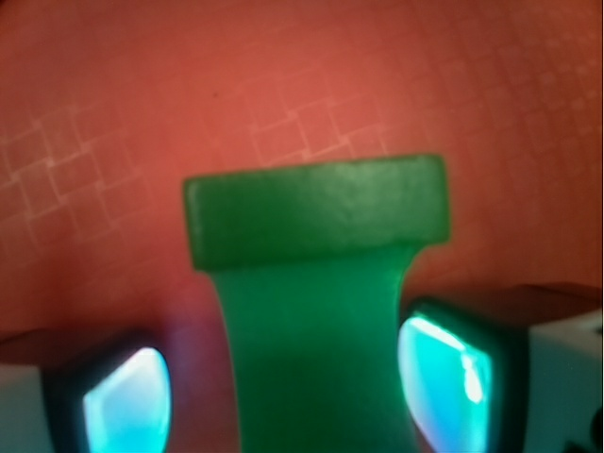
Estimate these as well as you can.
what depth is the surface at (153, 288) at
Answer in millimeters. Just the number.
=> 64
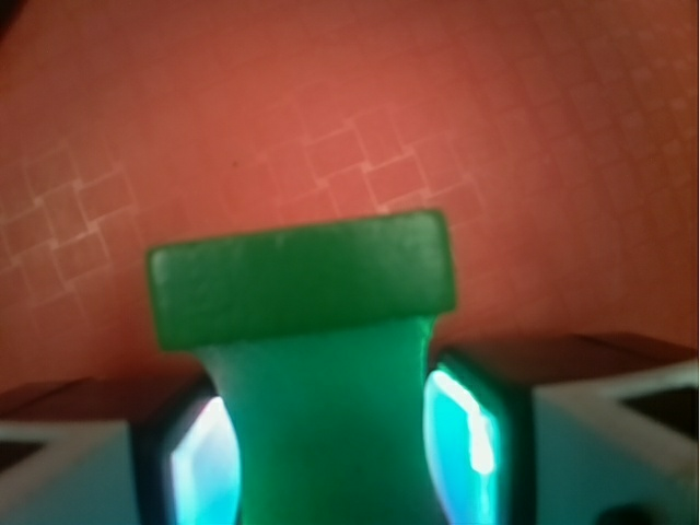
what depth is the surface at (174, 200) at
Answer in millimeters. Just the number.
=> 65
